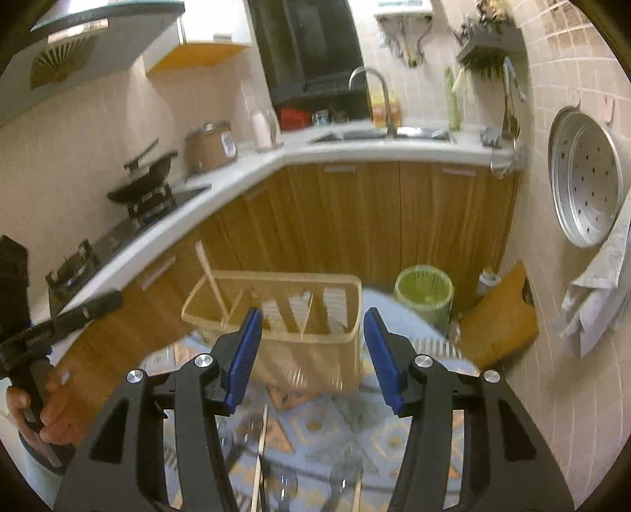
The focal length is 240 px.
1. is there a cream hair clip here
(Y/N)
N
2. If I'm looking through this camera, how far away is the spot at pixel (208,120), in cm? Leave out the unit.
123.8
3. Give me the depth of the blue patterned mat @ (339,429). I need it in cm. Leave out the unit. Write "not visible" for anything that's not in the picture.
24.1
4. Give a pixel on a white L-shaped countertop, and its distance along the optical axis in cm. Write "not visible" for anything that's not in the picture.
(252,173), 88.5 cm
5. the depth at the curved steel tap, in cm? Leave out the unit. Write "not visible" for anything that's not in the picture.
107.1
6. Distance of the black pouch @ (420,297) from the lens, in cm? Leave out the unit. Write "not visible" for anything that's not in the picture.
not visible
